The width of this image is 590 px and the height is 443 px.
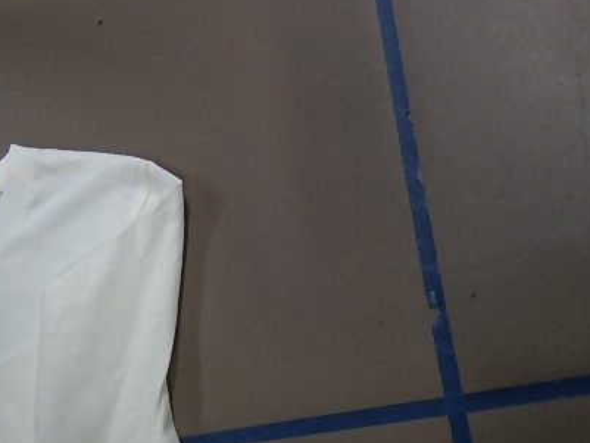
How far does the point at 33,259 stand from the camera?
0.494 metres

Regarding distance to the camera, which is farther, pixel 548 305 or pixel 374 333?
pixel 374 333

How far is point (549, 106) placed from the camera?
391 millimetres

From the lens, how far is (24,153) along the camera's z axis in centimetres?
52.5

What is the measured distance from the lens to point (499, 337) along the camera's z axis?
0.364m

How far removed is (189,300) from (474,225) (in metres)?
0.185

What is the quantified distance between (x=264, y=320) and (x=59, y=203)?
0.622 ft

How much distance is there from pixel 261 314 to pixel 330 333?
0.047 meters

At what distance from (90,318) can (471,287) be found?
24.0cm

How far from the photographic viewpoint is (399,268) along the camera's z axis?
0.395 metres

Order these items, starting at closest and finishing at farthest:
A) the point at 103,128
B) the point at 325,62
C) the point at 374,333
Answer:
the point at 374,333, the point at 325,62, the point at 103,128

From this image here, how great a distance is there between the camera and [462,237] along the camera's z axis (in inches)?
15.23

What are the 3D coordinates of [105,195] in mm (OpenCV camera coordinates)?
(-135, -19, 487)

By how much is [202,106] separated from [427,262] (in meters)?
0.195

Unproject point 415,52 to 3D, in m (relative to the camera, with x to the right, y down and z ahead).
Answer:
(0.075, -0.105, 0.431)

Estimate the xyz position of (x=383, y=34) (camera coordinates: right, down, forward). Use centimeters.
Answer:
(5.6, -11.8, 44.3)

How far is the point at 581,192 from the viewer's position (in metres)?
0.371

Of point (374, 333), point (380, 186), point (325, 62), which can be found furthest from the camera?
point (325, 62)

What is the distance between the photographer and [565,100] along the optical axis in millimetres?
389

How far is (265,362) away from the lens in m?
0.408

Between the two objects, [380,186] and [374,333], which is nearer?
[374,333]

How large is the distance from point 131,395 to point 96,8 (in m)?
0.302

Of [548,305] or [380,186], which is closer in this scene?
[548,305]
